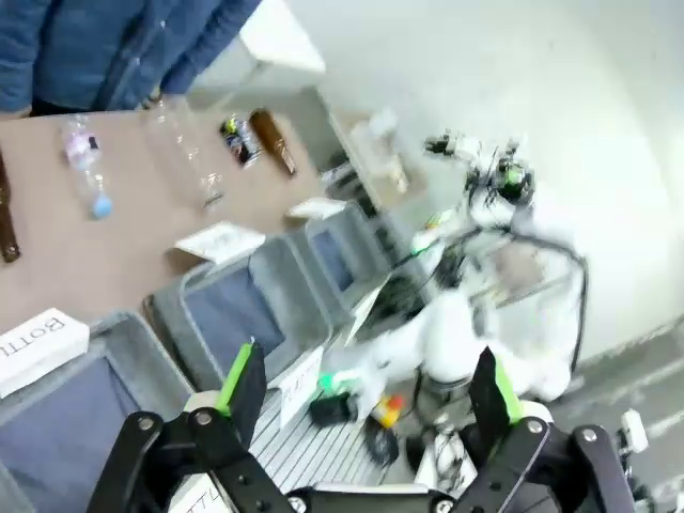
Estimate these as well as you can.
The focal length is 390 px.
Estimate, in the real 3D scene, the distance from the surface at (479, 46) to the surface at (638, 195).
Roughly 192 cm
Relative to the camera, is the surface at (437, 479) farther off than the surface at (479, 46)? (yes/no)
No
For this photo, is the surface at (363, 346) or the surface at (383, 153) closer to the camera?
The surface at (363, 346)
